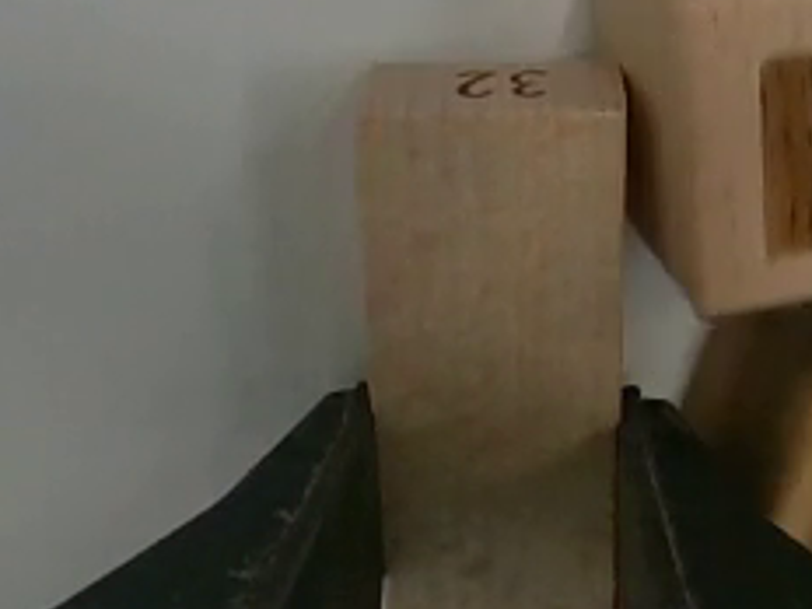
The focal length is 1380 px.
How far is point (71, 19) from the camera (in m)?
0.128
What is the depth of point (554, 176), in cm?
12.2
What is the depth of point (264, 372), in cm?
14.6
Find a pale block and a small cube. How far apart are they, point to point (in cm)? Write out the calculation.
Pale block: at (491, 169), depth ≈ 12.2 cm
Small cube: at (810, 50), depth ≈ 11.3 cm
Gap across the image ≈ 2.8 cm
Depth gap = 12.2 − 11.3 = 0.9 cm
Straight-line distance = √(gap across the image² + depth gap²) = √(2.8² + 0.9²) = 2.9 cm
